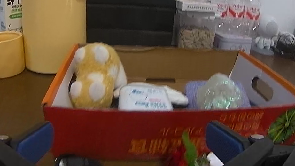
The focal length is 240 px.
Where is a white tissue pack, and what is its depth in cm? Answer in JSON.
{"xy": [145, 101], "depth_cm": 27.2}
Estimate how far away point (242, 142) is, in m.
0.10
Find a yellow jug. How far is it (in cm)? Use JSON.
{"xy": [54, 3], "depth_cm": 42.9}
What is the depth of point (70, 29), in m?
0.46
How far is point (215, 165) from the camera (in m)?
0.23
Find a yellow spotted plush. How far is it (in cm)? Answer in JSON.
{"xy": [96, 77], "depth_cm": 30.3}
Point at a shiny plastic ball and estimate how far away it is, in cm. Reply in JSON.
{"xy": [221, 93], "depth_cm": 27.1}
